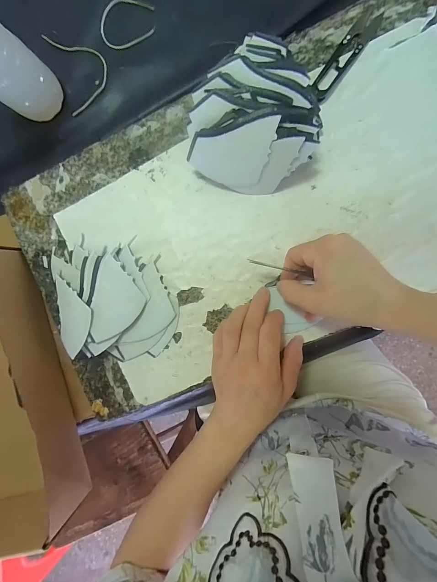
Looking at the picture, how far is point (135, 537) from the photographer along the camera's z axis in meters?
0.295

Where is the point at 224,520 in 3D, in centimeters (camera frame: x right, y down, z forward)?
(0.5, 18.1, 21.9)

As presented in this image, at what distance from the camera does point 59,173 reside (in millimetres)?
328

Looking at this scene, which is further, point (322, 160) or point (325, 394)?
point (325, 394)

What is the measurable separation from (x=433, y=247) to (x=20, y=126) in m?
0.502

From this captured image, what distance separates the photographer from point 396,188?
28.1cm

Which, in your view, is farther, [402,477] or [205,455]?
[205,455]

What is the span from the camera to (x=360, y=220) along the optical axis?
29.1 centimetres

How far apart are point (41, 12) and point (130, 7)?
118 mm

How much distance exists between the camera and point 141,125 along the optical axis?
0.312 m

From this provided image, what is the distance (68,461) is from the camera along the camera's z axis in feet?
1.065

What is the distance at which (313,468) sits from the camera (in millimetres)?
215

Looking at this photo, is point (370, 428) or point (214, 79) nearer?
point (214, 79)

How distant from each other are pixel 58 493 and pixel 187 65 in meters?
0.503

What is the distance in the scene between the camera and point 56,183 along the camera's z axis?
0.329 meters

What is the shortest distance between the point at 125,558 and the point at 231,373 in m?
0.224

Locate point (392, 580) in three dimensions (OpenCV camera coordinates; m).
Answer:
(0.090, 0.151, 0.144)

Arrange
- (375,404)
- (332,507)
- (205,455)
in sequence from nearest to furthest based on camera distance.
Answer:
(332,507), (205,455), (375,404)

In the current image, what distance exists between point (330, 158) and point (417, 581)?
323 millimetres

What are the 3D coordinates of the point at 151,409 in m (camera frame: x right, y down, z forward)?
(-0.113, 0.200, 0.470)

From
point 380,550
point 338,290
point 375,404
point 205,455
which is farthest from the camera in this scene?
point 375,404

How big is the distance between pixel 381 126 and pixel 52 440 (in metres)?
0.485

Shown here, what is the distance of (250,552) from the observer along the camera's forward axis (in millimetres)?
186
